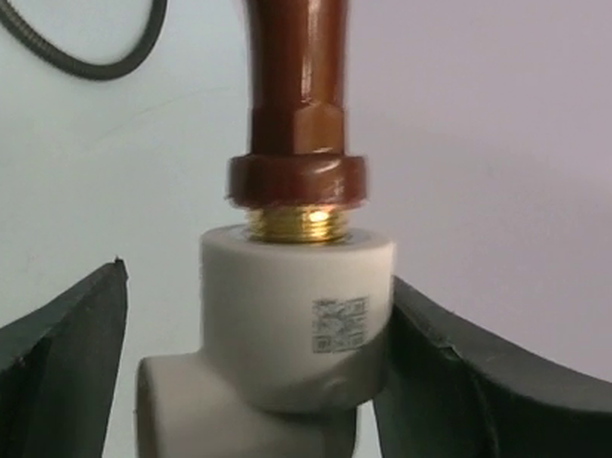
Q: Say how far the tool tip is from the white elbow fitting seen at (x=246, y=421).
A: 0.050 metres
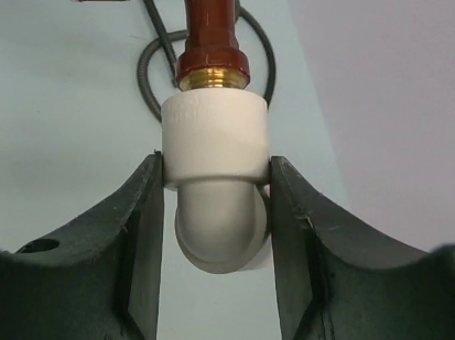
Q: Say how far the tool tip is from the white elbow fitting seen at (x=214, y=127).
A: 0.022 metres
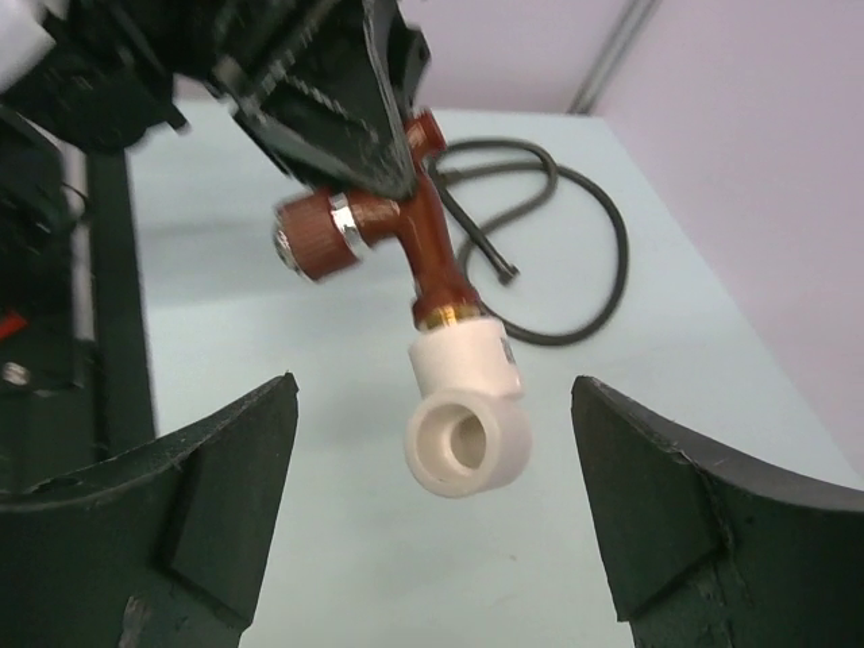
Q: Say how far the tool tip is from the white elbow fitting seen at (x=469, y=428).
A: 0.041 metres
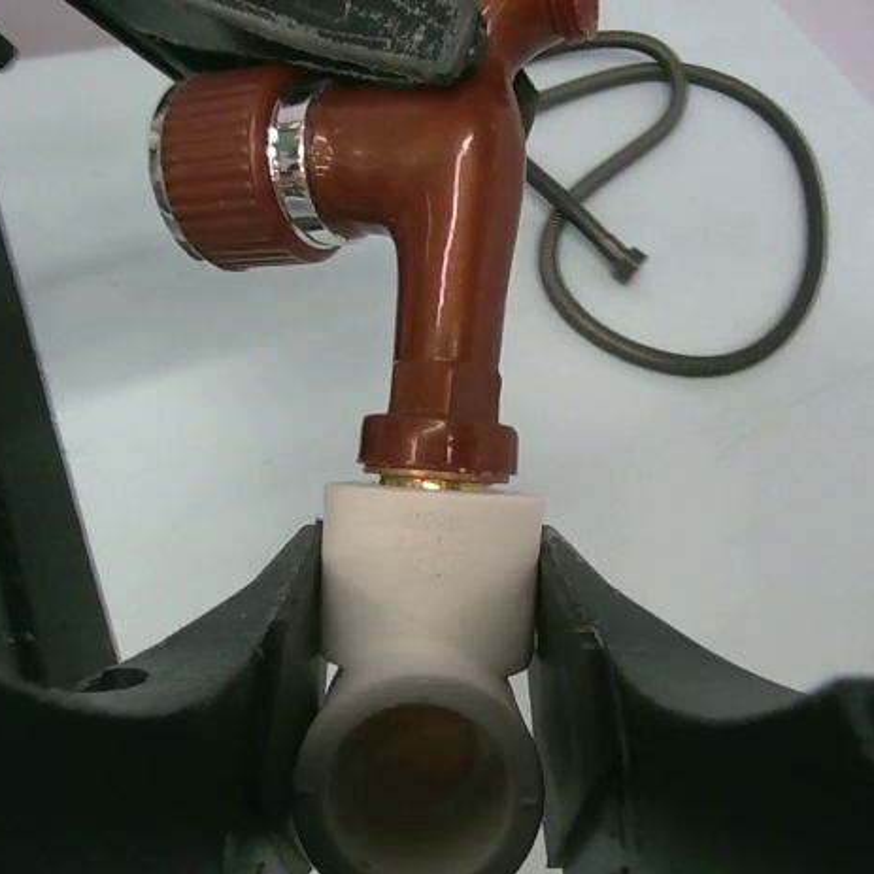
Q: Say how far the tool tip is from the white elbow fitting.
A: 0.050 metres
